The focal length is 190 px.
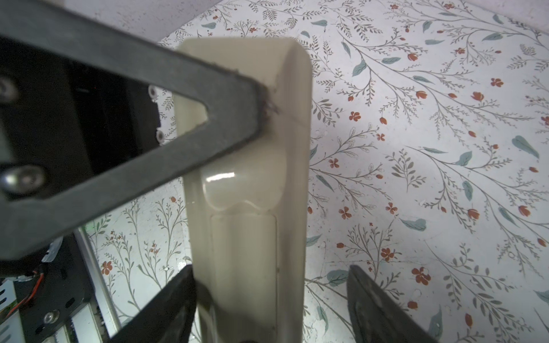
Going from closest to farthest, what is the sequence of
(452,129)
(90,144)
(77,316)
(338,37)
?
(90,144) < (77,316) < (452,129) < (338,37)

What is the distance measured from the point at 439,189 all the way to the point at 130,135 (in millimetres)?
307

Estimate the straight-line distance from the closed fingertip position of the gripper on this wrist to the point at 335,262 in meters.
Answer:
0.15

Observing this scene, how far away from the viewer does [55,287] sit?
0.735 feet

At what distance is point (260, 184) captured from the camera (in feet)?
0.22

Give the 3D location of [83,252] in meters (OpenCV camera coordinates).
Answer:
(-0.242, 0.103, 0.245)

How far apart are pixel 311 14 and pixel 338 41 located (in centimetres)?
9.1

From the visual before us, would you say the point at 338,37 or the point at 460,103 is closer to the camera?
the point at 460,103

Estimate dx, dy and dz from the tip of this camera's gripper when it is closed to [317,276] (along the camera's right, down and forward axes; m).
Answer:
(0.051, 0.063, 0.117)

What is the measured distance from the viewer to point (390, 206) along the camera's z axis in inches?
9.10

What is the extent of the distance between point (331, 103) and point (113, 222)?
1.143ft

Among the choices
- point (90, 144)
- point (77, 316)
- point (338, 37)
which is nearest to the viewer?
point (90, 144)

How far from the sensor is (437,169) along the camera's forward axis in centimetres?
24.2

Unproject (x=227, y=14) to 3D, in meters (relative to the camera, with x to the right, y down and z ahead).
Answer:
(-0.097, -0.305, 0.411)

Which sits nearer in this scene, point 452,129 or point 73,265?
point 73,265

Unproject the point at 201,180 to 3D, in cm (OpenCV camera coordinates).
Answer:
(-2.5, 0.5, 6.8)

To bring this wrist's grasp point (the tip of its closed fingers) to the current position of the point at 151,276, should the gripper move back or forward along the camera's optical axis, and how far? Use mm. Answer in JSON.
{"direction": "forward", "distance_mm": 134}

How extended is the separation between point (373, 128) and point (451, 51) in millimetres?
198

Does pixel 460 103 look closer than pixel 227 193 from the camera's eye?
No

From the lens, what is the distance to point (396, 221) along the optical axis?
22.5 centimetres

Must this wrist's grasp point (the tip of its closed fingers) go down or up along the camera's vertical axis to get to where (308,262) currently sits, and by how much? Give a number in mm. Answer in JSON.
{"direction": "down", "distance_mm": 51}

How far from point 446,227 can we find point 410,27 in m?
0.33

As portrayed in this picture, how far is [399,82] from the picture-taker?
11.77 inches

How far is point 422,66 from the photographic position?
30.6cm

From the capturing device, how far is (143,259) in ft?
0.78

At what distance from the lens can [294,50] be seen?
0.06 m

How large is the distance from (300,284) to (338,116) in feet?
0.83
